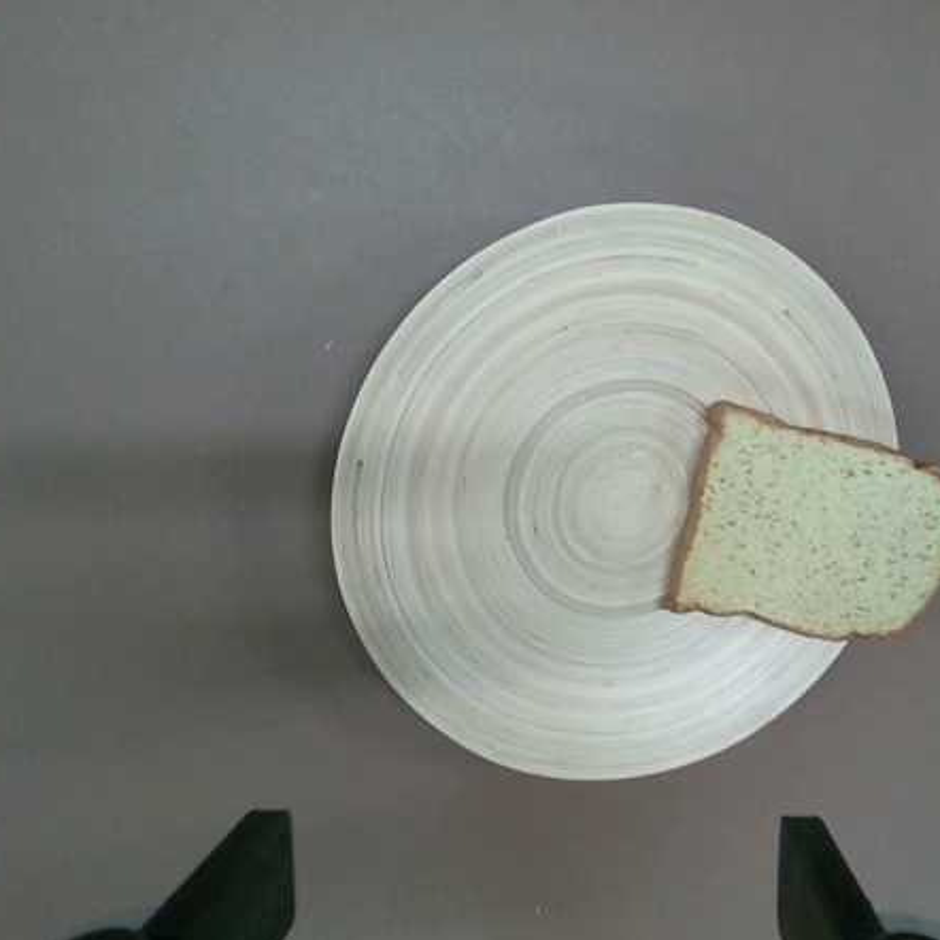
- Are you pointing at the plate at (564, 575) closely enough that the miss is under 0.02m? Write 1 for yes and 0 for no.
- 1
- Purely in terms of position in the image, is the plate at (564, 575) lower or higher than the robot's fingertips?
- higher
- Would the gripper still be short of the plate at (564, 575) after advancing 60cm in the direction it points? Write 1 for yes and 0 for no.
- 0
